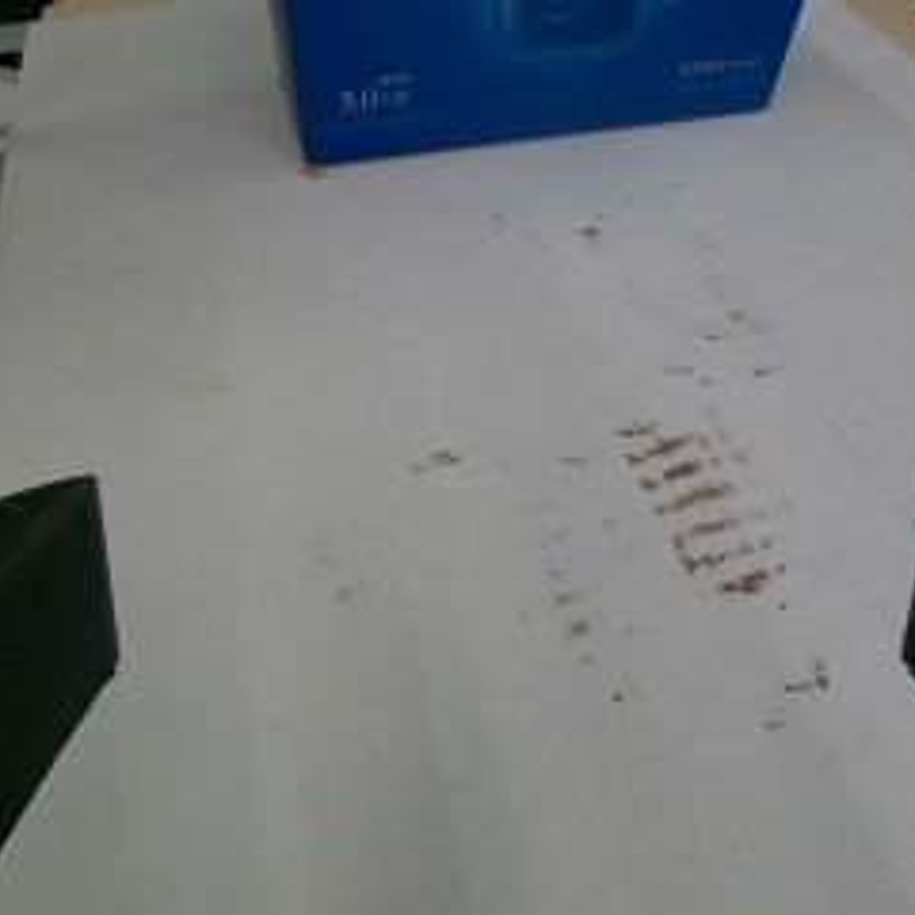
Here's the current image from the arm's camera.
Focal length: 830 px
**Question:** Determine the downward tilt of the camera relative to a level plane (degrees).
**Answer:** 50 deg

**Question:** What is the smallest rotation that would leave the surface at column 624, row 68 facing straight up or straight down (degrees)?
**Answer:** 89 deg

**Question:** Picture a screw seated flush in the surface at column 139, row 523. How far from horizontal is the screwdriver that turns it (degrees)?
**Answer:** 90 deg

